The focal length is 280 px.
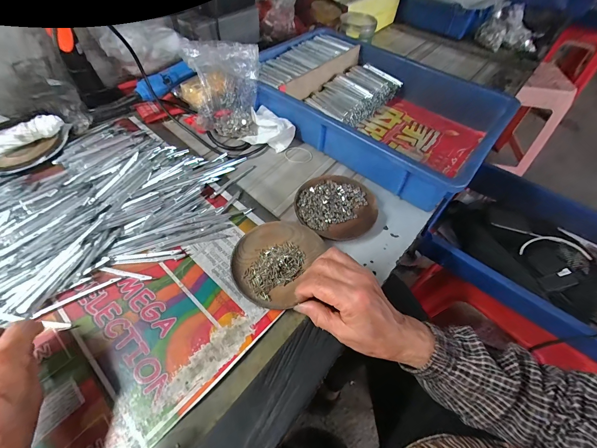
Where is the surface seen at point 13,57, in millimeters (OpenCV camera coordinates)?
(-441, -259, 429)

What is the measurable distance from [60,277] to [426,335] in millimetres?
400

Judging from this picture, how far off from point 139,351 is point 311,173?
327 mm

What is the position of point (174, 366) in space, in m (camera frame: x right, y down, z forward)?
(-0.123, 0.142, 0.274)

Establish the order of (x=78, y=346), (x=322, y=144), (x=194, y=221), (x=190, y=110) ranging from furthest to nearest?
(x=190, y=110)
(x=322, y=144)
(x=194, y=221)
(x=78, y=346)

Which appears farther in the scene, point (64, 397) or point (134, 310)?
point (134, 310)

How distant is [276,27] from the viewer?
0.632 metres

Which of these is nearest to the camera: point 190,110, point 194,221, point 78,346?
point 78,346

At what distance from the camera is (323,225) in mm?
378

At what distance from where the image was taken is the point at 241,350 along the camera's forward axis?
0.927 feet

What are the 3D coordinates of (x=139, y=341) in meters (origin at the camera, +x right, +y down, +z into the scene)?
(-0.165, 0.122, 0.287)

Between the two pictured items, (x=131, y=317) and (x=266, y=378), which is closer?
(x=266, y=378)

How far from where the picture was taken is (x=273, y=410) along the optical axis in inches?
9.92

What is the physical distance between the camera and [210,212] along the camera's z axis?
382mm

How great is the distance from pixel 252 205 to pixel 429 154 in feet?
1.086

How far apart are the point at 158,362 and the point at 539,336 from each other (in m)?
0.626

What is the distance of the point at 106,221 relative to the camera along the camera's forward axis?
351 millimetres

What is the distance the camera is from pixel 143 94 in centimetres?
46.9

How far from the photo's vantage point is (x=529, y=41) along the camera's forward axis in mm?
816

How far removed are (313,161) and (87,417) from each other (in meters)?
0.417

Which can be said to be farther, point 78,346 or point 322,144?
point 322,144

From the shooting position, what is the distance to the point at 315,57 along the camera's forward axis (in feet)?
1.780

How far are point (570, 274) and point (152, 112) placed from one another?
829mm
